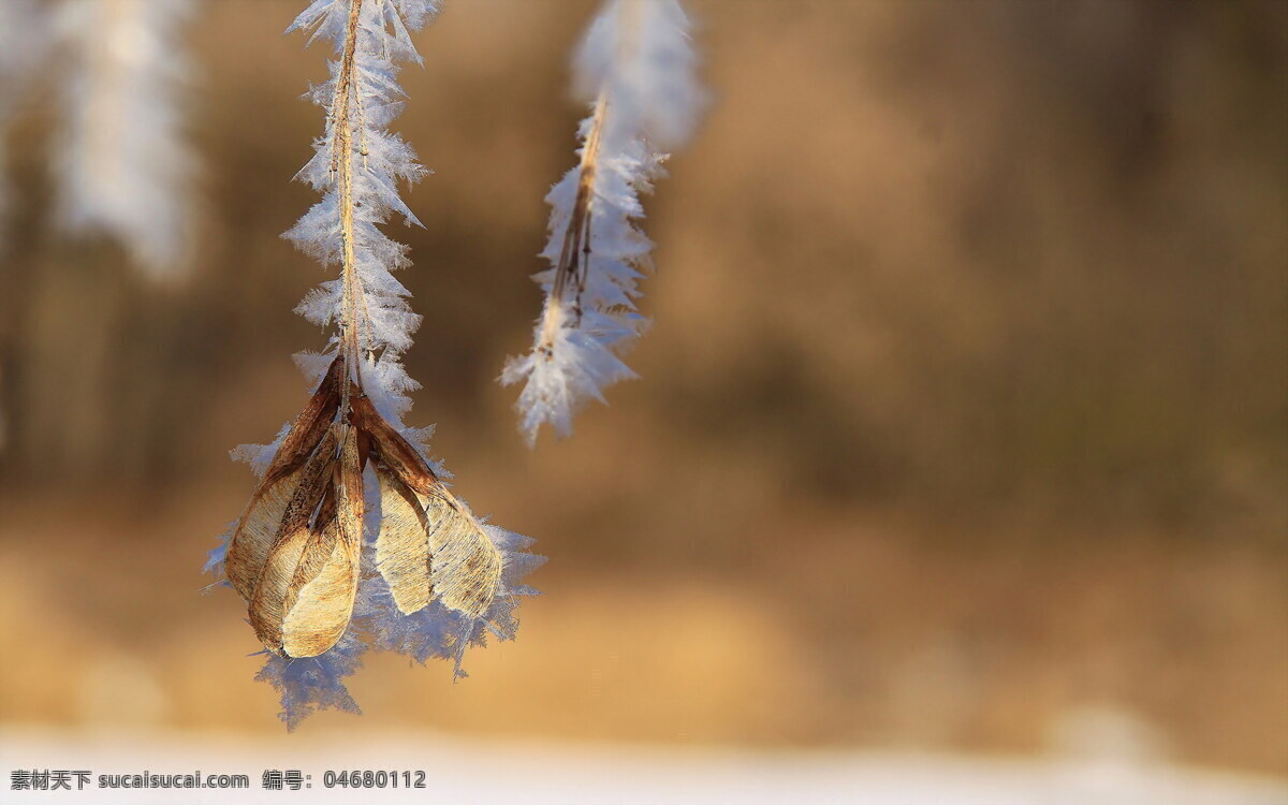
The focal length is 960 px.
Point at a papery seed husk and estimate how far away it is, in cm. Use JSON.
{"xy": [278, 487], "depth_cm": 11.3}
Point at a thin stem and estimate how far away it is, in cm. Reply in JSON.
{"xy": [575, 232], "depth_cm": 11.0}
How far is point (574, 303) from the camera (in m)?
0.11
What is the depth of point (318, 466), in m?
0.11
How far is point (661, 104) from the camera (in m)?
0.11
